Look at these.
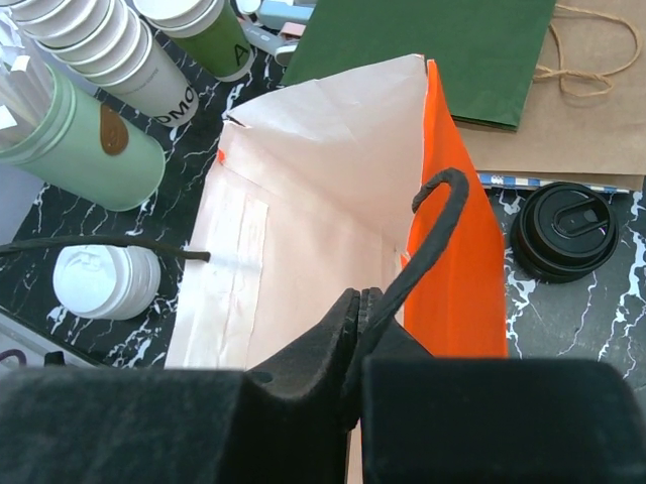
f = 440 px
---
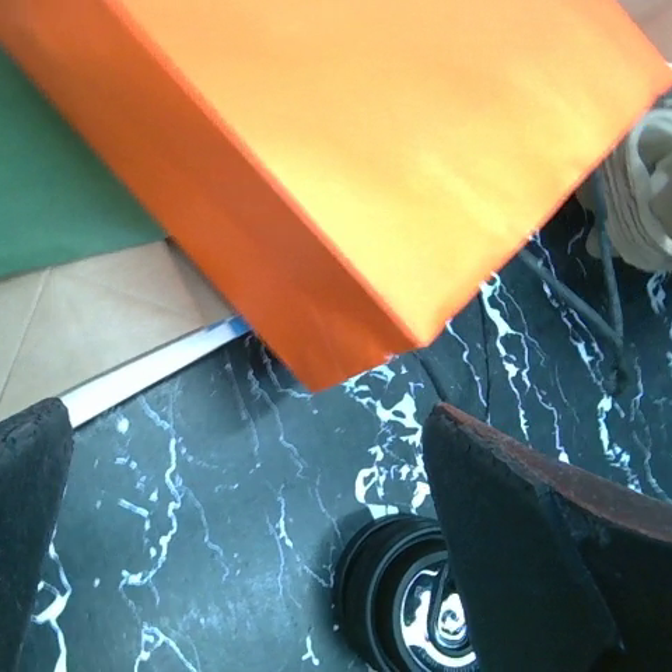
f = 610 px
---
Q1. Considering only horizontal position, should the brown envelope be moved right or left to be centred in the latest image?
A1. right

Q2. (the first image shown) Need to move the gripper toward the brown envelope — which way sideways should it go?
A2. right

